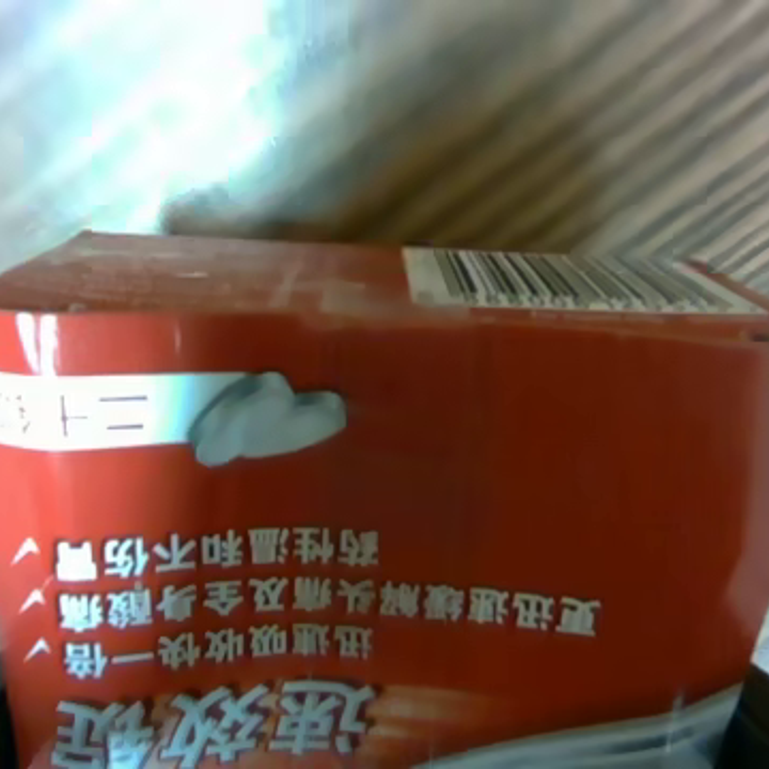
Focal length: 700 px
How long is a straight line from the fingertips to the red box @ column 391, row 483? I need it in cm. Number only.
5
